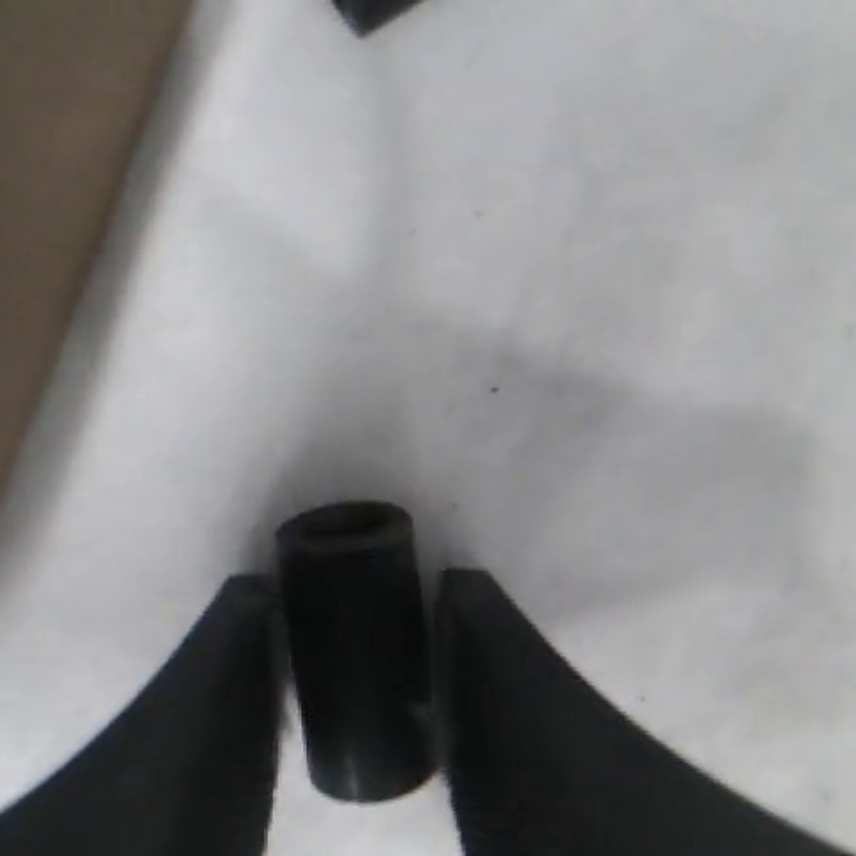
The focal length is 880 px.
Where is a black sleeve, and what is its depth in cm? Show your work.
Position in the image: (346, 662)
Endpoints: (338, 503), (379, 802)
Size in pixels = sqrt((379 - 338)^2 + (802 - 503)^2) = 302 px
True size: about 3.7 cm
Depth = focal length * true size / size in pixels = 880 * 3.7 / 302 = 10.8 cm
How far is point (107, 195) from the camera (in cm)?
11.3
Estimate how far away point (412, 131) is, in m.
0.12
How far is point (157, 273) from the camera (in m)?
0.12
